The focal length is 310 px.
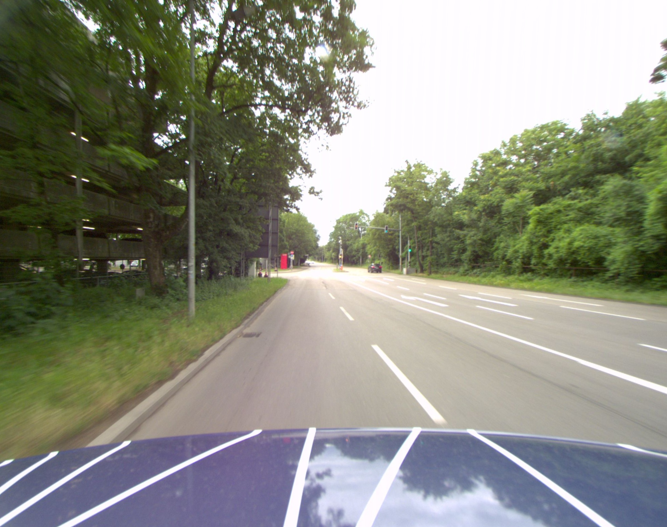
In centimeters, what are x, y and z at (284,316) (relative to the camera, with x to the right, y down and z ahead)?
(-172, 182, 1052)

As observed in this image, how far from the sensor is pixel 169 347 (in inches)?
217

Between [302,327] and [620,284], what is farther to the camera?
[620,284]

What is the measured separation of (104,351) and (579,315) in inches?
491

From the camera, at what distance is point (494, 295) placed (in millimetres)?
16006

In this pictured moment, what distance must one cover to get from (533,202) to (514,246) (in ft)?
15.7

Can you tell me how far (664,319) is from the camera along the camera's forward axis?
9381mm

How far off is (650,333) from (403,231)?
47.5m

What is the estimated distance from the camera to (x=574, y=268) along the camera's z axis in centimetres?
1925

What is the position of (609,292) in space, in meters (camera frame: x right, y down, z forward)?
(12.44, 1.36, 14.90)

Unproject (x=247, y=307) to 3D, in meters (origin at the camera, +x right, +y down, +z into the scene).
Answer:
(-3.05, 1.53, 10.58)

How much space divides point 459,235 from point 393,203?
9.76 metres

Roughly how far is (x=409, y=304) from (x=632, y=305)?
8.47m

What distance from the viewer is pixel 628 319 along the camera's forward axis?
934cm

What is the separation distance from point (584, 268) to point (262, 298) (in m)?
18.2

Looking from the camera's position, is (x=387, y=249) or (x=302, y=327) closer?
(x=302, y=327)

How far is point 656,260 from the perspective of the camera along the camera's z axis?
14.6m

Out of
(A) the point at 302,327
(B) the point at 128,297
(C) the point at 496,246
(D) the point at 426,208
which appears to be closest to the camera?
(A) the point at 302,327

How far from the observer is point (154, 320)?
27.1 feet

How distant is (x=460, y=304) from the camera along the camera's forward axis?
12.4 metres

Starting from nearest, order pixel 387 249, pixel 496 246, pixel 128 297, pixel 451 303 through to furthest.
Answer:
pixel 451 303 → pixel 128 297 → pixel 496 246 → pixel 387 249

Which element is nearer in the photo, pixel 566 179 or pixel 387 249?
pixel 566 179

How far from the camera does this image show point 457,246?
1297 inches
